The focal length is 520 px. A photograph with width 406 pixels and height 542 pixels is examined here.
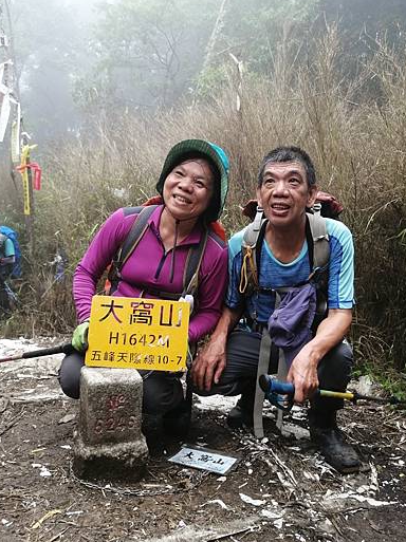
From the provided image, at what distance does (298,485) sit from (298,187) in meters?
1.17

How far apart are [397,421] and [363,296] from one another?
85cm

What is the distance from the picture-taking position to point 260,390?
230 cm

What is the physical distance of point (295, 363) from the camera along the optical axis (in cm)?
197

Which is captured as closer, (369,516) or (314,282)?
(369,516)

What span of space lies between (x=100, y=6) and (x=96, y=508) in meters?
18.6

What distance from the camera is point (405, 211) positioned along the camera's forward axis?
2.95m

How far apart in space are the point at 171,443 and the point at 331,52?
296cm

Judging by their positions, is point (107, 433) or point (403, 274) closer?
point (107, 433)

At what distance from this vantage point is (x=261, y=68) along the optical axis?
12.3 metres

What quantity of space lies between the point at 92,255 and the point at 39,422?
3.02ft

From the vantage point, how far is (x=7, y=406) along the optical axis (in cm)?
275

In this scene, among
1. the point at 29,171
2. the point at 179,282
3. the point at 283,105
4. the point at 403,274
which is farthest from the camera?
the point at 29,171

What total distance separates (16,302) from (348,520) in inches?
180

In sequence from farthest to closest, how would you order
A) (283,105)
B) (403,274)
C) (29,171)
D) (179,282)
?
(29,171) → (283,105) → (403,274) → (179,282)

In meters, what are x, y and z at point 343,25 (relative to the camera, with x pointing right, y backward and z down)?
(3.64, -13.15, -6.37)

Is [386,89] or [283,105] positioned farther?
[283,105]

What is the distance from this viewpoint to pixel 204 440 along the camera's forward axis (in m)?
2.40

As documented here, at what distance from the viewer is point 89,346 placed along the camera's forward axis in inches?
77.1

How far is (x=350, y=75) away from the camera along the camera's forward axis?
5159 mm

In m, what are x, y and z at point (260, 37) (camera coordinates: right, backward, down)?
(1.49, -13.13, -6.04)

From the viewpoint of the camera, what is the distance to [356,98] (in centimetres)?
431

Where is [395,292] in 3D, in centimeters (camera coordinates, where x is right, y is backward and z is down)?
(115, -308, 13)
